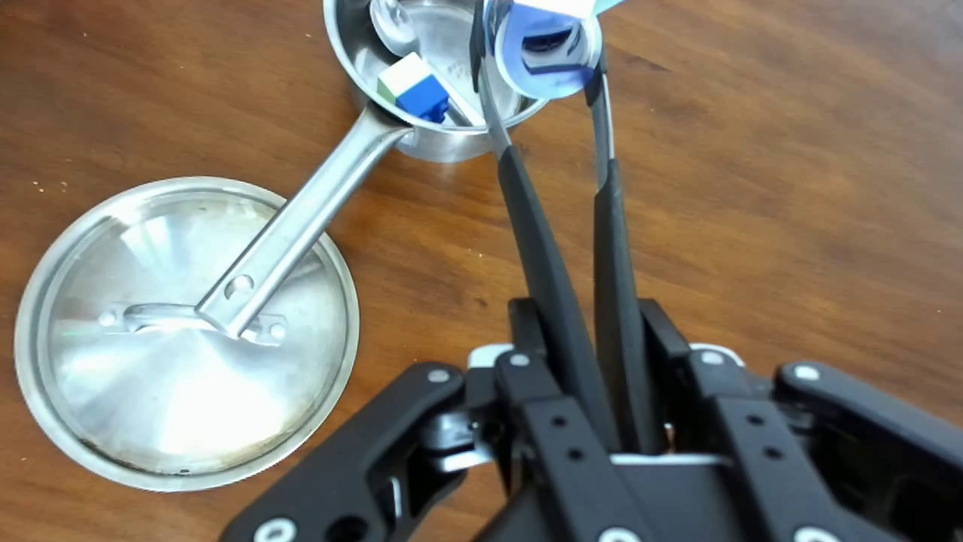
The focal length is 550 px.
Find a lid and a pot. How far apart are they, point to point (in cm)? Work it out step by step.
Lid: pixel (188, 406), depth ≈ 33.7 cm
Pot: pixel (447, 144), depth ≈ 35.1 cm
Difference across the image ≈ 22.7 cm
Depth difference = 35.1 − 33.7 = 1.4 cm
Straight-line distance = √(difference across the image² + depth difference²) = √(22.7² + 1.4²) = 22.7 cm
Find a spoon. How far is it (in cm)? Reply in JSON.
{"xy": [393, 26], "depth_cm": 39.4}
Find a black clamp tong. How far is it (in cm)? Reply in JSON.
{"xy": [549, 260], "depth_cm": 15.3}
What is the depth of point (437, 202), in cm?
39.9
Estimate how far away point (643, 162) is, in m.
0.445
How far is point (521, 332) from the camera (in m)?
0.145
